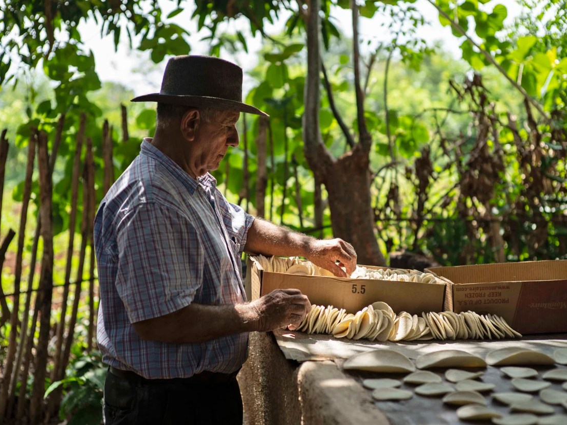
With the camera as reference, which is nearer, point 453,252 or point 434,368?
point 434,368

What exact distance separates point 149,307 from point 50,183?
7.17 ft

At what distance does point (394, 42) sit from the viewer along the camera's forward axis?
474cm

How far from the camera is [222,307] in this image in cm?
167

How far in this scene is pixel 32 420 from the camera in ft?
11.4

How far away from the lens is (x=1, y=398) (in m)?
3.42

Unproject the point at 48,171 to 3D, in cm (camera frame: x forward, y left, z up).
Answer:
(347, 141, 25)

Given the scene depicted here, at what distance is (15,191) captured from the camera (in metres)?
4.25

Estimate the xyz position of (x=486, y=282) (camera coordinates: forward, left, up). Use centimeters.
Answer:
(225, -80, -27)

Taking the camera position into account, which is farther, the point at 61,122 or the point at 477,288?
the point at 61,122

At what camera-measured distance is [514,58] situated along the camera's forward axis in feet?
13.3

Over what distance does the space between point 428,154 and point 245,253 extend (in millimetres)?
2352

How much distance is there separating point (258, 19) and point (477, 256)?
2.37 m

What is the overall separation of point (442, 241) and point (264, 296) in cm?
283

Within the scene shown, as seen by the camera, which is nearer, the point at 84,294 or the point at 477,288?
the point at 477,288

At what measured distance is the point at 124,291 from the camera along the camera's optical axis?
1550mm

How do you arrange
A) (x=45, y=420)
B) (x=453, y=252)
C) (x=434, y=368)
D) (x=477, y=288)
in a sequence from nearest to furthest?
(x=434, y=368) → (x=477, y=288) → (x=45, y=420) → (x=453, y=252)

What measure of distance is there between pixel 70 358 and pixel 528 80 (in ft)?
13.1

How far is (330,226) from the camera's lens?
12.5 ft

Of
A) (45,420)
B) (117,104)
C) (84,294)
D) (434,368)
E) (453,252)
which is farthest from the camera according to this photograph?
(117,104)

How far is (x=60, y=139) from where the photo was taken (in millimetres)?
3530

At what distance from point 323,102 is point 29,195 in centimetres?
245

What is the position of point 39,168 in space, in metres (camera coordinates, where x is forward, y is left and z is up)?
(3.39, 1.43, 0.26)
